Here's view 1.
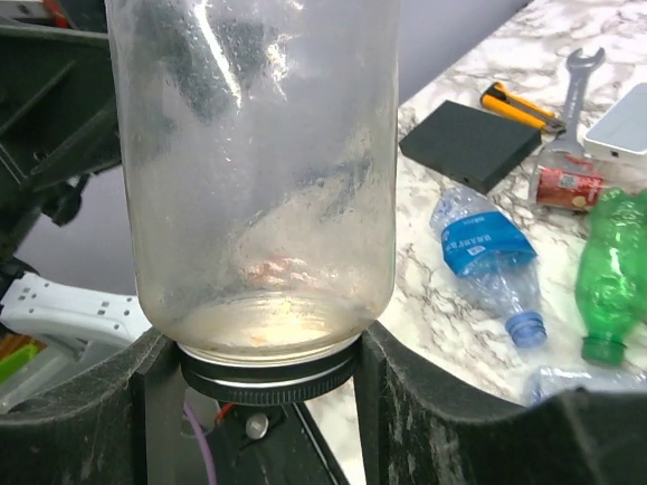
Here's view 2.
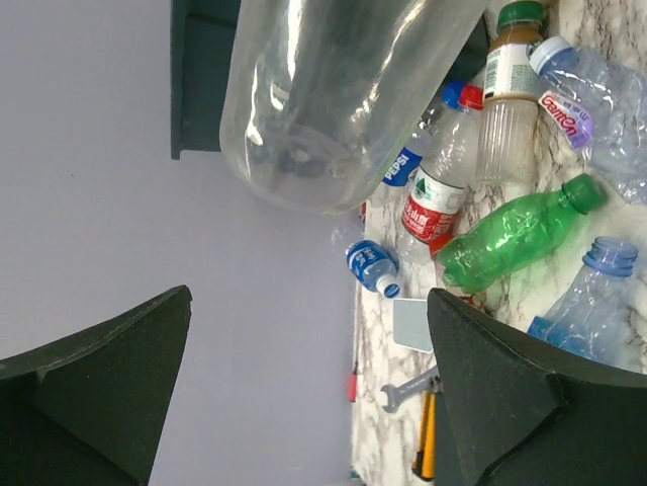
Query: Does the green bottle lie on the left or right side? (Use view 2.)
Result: Right
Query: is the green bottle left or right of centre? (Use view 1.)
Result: Right
